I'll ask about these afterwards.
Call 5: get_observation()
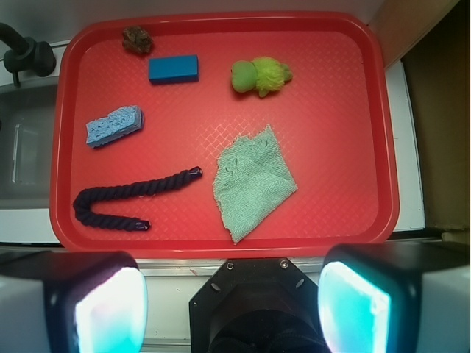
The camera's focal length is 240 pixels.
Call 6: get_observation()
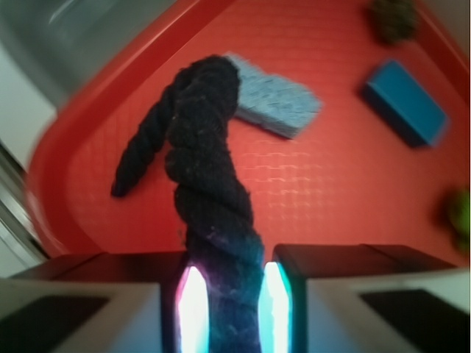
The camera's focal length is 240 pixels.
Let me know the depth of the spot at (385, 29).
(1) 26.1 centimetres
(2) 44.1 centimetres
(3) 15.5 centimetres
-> 3
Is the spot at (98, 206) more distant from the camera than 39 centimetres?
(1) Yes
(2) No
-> 2
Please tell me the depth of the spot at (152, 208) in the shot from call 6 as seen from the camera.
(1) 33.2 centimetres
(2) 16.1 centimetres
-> 2
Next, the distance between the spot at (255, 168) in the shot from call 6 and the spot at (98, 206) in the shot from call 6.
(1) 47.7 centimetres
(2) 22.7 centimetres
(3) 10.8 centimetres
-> 3
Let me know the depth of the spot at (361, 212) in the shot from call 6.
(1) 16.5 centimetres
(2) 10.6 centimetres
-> 1
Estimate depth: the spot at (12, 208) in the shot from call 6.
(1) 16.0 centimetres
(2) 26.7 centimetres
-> 1
